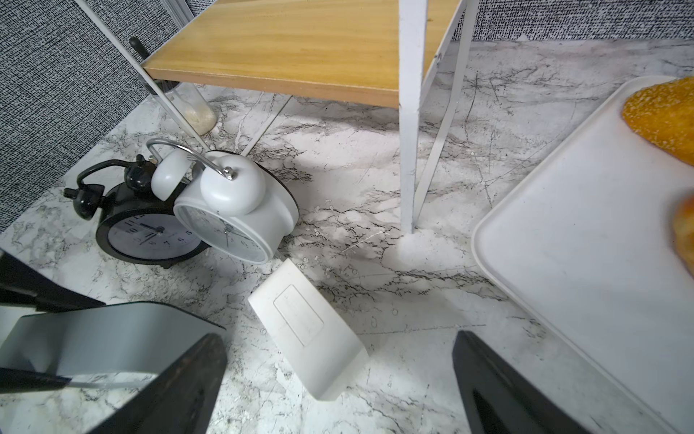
If this photo were flipped horizontally, which side of the black clock seen at 141,232 would the white post seen at 415,15 appear on, left or right?
left

To shift the view from the white post seen at 415,15 toward the black clock seen at 141,232, should the camera pan left or right?
left

If the picture stays fixed, which way must the frame move to put the white tray seen at 572,245 in the centre, left or right?
right

To look directly at the white tray seen at 572,245, should a person facing the camera head-on turn left or right?
left

Cutting a taut straight cable from the camera to each object, which object, the white post seen at 415,15 or the black clock seen at 141,232, gets the longer cable?
the black clock

